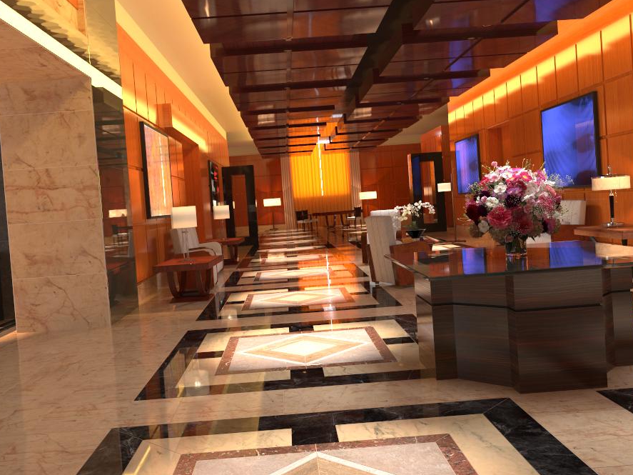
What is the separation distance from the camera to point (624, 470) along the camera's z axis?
270 centimetres

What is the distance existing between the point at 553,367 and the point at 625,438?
76cm

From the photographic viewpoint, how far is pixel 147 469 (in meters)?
3.00

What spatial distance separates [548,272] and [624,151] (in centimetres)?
640

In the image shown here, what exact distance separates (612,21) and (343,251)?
7.72m

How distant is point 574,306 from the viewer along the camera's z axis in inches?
148

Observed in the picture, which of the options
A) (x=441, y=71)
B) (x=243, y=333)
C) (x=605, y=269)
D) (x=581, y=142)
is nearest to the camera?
(x=605, y=269)

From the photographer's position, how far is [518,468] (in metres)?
2.78

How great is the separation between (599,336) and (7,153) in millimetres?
6060

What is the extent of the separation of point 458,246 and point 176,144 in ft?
21.4

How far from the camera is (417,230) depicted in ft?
33.0

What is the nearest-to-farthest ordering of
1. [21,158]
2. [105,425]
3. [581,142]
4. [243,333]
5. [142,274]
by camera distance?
[105,425] → [243,333] → [21,158] → [142,274] → [581,142]

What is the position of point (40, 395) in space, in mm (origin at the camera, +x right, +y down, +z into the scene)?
(-1929, 1101, 4388)

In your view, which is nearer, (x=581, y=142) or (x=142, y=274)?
(x=142, y=274)

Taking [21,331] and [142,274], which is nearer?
[21,331]

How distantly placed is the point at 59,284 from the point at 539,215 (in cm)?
512

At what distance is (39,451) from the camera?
3.32 metres

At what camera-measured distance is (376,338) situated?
215 inches

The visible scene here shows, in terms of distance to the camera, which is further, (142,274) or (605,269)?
(142,274)

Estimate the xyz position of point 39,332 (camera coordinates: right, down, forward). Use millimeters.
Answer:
(-3026, 1037, 6852)

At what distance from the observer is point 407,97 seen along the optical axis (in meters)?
13.4

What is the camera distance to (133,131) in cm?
882

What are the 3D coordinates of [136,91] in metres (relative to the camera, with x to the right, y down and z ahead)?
(-2.66, -2.15, 9.22)
